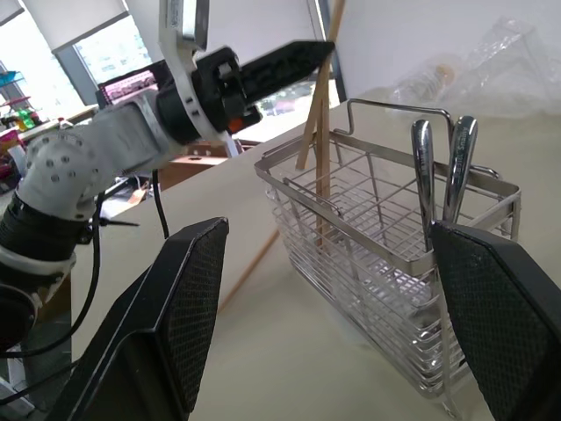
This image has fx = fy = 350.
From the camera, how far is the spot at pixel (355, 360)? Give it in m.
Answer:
~0.284m
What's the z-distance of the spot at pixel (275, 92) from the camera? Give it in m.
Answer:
~0.267m
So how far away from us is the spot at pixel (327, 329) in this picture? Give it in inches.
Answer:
~12.5in
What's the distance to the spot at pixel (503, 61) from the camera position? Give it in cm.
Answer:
~51.5cm
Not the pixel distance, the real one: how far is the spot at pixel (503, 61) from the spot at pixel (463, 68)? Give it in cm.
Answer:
~5.4cm
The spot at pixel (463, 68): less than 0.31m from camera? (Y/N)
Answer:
N
